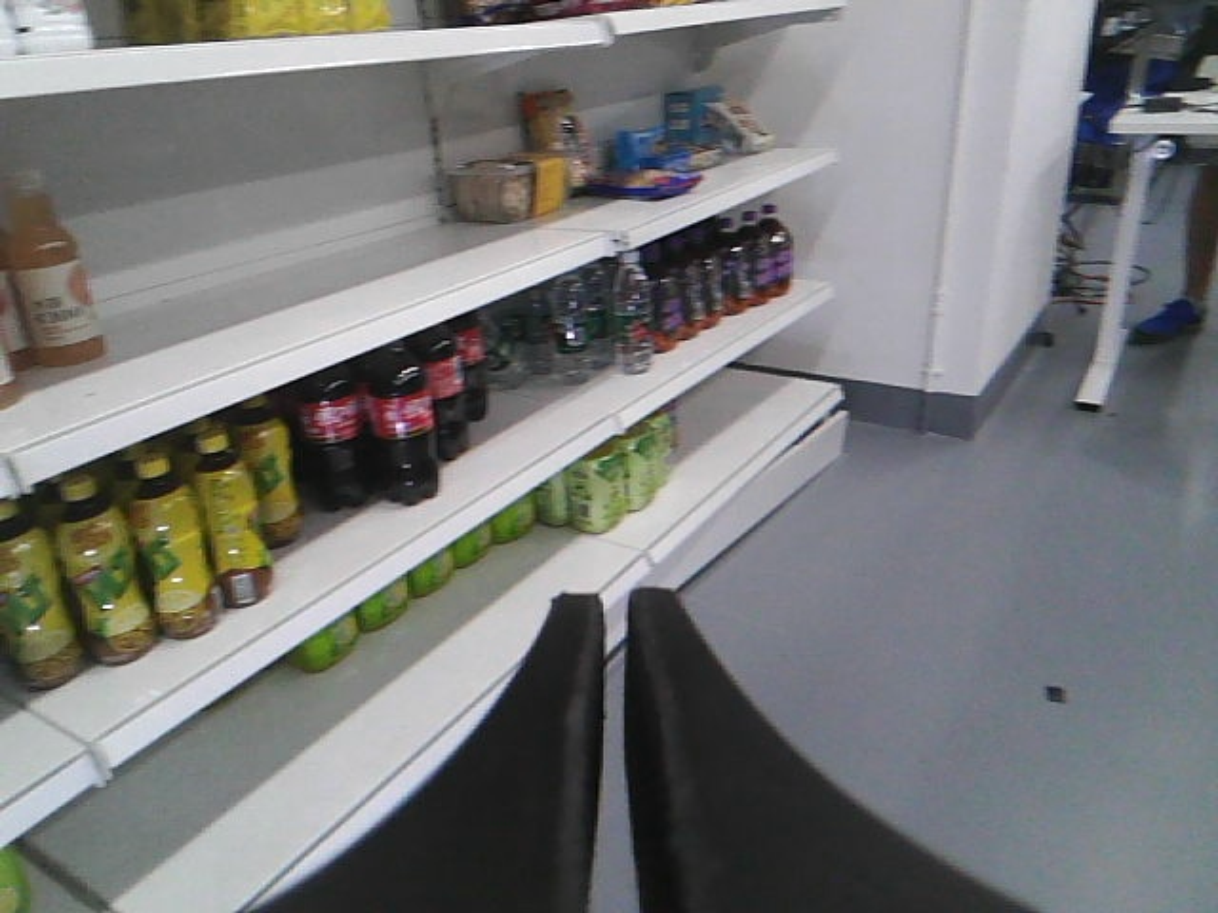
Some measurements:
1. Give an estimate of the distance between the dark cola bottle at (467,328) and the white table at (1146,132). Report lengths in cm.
176.3
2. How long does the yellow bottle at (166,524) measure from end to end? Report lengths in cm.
20.3
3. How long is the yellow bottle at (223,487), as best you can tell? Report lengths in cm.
19.9
